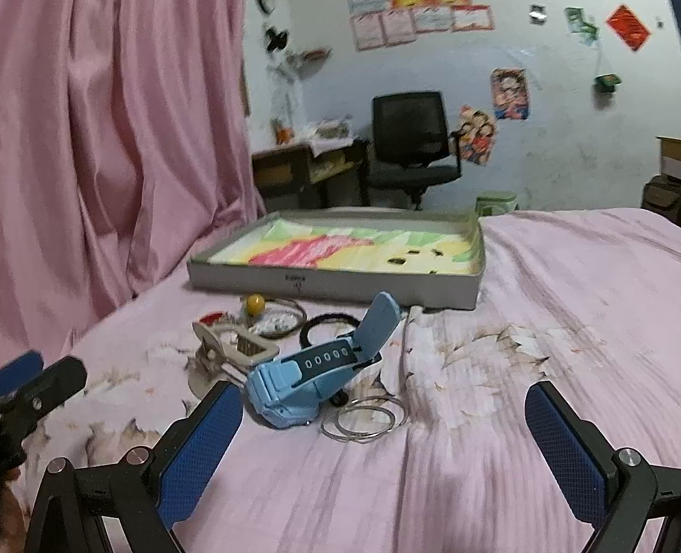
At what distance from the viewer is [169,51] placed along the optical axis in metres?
0.774

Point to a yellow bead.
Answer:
[254, 304]

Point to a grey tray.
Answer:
(334, 281)

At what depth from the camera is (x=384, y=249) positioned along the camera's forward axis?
46.1cm

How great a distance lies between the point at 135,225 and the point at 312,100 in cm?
184.1

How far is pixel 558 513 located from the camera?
0.306 ft

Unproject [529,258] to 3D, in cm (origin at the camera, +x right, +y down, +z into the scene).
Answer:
(23.7, -2.5, 37.6)

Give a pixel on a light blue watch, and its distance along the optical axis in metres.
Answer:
[317, 369], 0.185 metres

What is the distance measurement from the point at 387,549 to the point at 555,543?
70mm

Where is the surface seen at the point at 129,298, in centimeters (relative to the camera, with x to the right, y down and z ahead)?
(-44.2, 4.0, 59.8)

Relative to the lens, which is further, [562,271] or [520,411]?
[562,271]

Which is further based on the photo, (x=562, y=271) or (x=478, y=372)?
(x=562, y=271)

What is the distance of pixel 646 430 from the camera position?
4.30 inches

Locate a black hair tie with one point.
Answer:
(328, 327)

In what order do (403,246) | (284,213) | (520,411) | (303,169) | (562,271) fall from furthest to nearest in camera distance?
1. (303,169)
2. (284,213)
3. (403,246)
4. (562,271)
5. (520,411)

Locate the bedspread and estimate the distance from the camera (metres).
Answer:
(623, 312), 0.223 metres

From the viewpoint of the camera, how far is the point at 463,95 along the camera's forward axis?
1866 mm

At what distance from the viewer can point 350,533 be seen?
0.363 ft

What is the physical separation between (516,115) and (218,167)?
73.61 inches

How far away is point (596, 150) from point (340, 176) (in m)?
1.850

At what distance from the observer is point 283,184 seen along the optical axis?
47.34 inches

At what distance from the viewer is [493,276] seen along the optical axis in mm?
351
